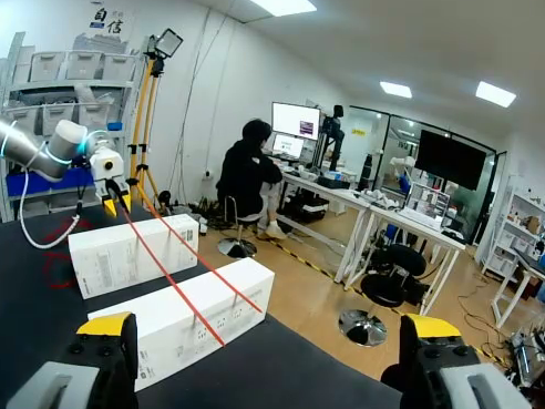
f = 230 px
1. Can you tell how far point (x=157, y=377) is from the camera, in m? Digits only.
0.218
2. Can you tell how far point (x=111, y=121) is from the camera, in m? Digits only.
1.745
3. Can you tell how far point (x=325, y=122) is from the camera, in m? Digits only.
2.984
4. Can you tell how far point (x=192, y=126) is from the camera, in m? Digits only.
2.588
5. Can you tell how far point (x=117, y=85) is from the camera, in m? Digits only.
1.351
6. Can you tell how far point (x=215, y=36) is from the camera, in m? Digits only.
2.321
